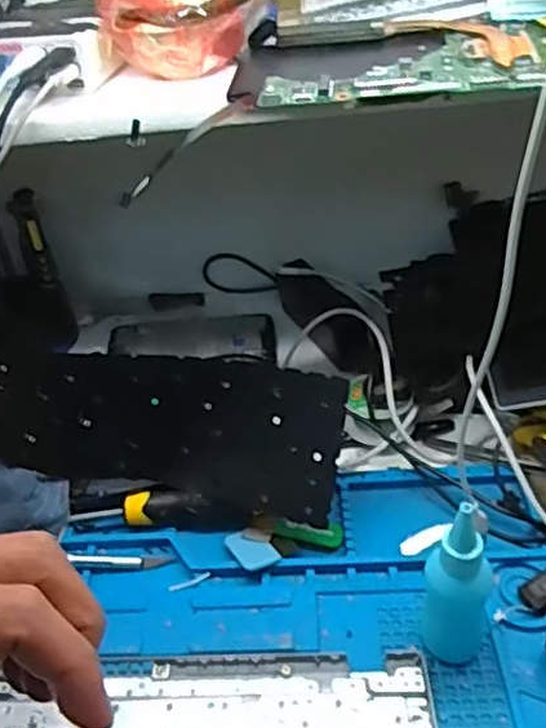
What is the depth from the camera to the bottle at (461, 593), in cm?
40.3
